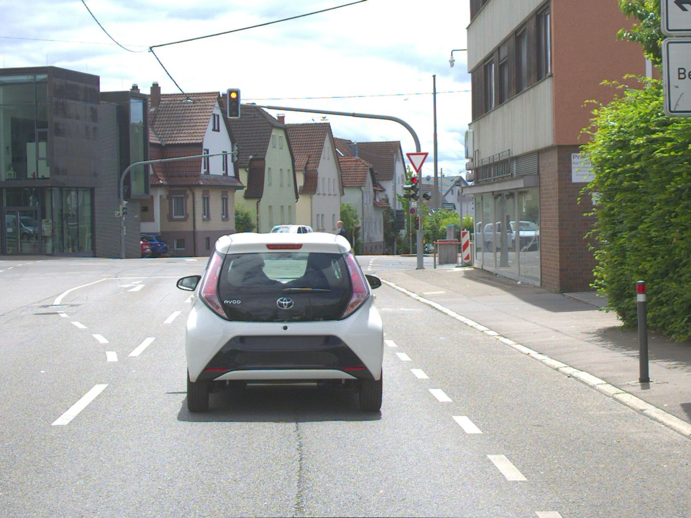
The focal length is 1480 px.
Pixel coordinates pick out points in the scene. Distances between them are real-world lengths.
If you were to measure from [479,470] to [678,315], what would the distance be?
936 centimetres

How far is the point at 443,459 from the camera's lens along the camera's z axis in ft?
32.2

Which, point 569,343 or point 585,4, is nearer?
point 569,343

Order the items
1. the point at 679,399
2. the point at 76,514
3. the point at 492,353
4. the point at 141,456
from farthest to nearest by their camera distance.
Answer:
the point at 492,353, the point at 679,399, the point at 141,456, the point at 76,514

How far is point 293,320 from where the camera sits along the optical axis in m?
11.4

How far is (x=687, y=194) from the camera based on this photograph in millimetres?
16594

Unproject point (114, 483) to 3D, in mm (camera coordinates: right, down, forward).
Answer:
(-1368, 1322, 8755)

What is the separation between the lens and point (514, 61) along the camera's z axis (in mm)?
39261

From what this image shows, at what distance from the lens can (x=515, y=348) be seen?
18734mm

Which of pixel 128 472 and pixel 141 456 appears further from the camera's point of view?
pixel 141 456

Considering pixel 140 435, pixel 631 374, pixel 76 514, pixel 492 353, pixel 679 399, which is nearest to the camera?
pixel 76 514

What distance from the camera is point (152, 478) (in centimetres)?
900

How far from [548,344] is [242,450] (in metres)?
9.38

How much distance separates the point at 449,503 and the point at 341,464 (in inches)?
51.5

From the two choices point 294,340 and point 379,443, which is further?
point 294,340

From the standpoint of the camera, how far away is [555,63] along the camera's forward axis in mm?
32327

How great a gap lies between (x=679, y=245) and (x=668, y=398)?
17.5 feet

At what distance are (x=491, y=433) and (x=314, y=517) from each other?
3387 millimetres

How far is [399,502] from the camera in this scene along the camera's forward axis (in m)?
8.28

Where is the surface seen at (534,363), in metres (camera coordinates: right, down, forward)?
(2.13, 1.17, 16.73)

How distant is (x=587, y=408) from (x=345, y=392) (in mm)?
2145

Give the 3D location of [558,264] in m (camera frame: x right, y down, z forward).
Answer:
(4.61, 0.12, 32.10)

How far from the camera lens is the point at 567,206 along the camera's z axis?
3059 centimetres
